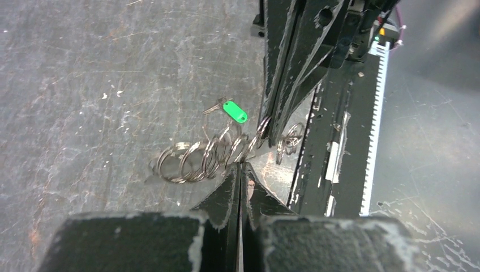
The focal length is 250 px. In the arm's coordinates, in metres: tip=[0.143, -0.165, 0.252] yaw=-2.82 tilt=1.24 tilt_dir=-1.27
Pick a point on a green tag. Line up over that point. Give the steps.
Green tag: pixel (234, 110)
Going straight down, the gripper lands at: (234, 204)
Gap right in the image ≈ -0.001 m
Gap up in the image ≈ 0.158 m
Image right, in the arm's axes = (cos(yaw), sin(yaw)) = (cos(-2.82), sin(-2.82)) = (-0.949, -0.316)
Image up, in the arm's axes = (-sin(yaw), cos(yaw)) = (0.316, -0.949)
Move = gap right * image right + gap up * image up = -0.001 * (-0.949, -0.316) + 0.158 * (0.316, -0.949) = (0.051, -0.150) m
Goal = tip + move = (0.143, -0.165) + (0.051, -0.150) = (0.194, -0.315) m
Distance to move = sqrt(0.051^2 + (-0.150)^2) = 0.158 m
Lined up before the move (within 0.02 m)? 0.158 >= 0.02, so no
